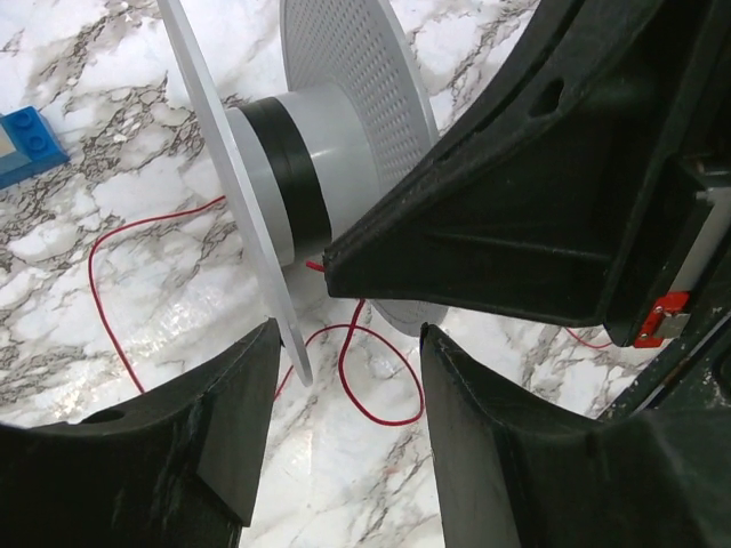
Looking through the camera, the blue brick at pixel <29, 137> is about 27.0 centimetres away.
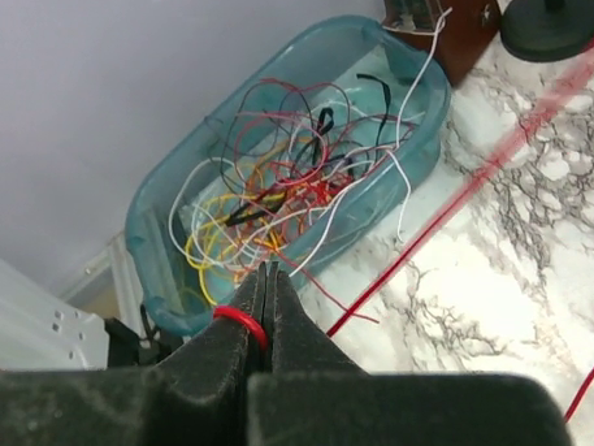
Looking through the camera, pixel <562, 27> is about 48.9 centimetres away.
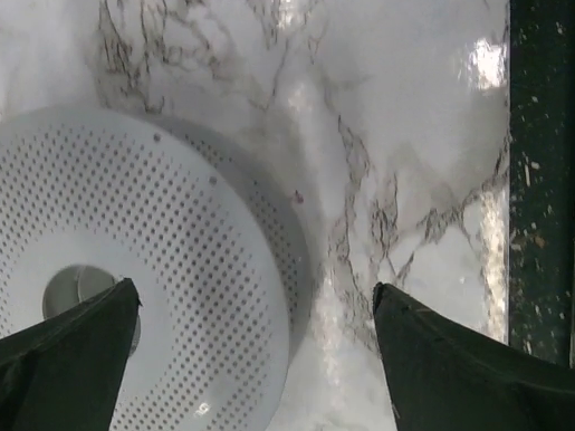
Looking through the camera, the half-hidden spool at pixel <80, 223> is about 19.7 centimetres away.
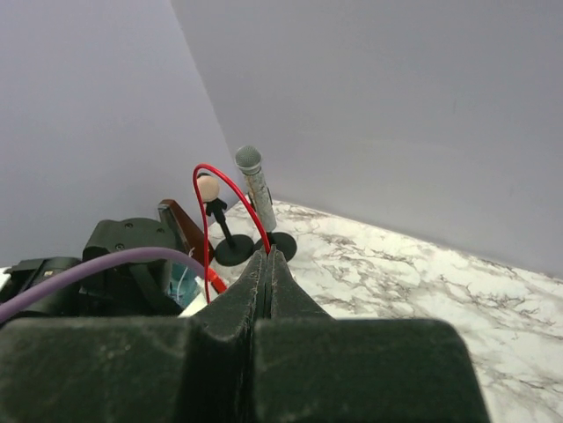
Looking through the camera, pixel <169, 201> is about 81.3 centimetres away.
